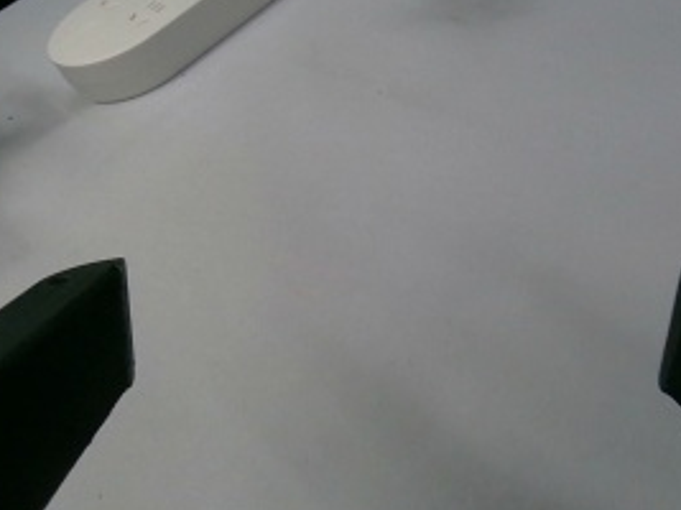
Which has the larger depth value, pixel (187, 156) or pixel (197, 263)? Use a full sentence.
Of pixel (187, 156) and pixel (197, 263), the one farther from the camera is pixel (187, 156).

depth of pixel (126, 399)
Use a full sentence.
The camera sees pixel (126, 399) at a depth of 212 millimeters.

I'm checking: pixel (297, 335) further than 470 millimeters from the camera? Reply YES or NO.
NO.

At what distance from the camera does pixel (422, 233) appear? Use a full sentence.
Measured from the camera, pixel (422, 233) is 219 millimeters away.

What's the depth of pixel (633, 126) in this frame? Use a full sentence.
Pixel (633, 126) sits 218 millimeters from the camera.

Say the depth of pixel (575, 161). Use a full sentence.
The photo places pixel (575, 161) at a depth of 216 millimeters.

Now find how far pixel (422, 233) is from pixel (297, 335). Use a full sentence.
Between pixel (297, 335) and pixel (422, 233), the distance is 63 millimeters.

